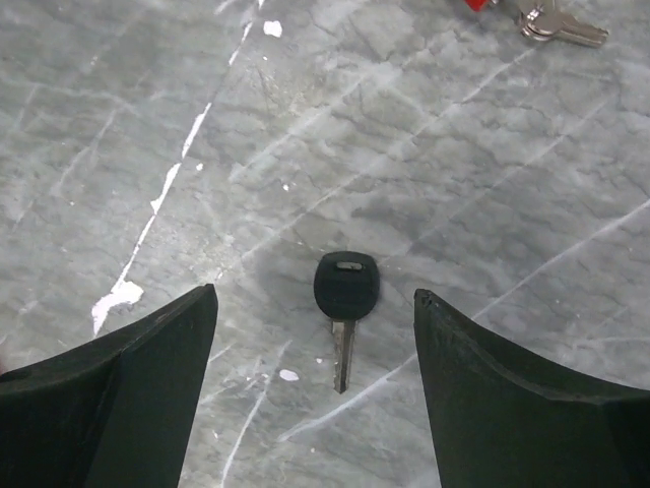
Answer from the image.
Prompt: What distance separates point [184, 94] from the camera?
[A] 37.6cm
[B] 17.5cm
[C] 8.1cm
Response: B

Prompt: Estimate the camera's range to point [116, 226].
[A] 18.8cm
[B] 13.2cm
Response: A

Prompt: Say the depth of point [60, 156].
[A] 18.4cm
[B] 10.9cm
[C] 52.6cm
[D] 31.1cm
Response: A

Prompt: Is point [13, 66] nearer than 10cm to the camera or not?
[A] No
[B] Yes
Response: A

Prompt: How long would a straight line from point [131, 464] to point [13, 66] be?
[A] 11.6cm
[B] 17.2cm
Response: B

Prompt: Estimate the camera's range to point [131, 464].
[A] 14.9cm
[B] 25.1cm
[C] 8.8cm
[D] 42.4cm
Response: C

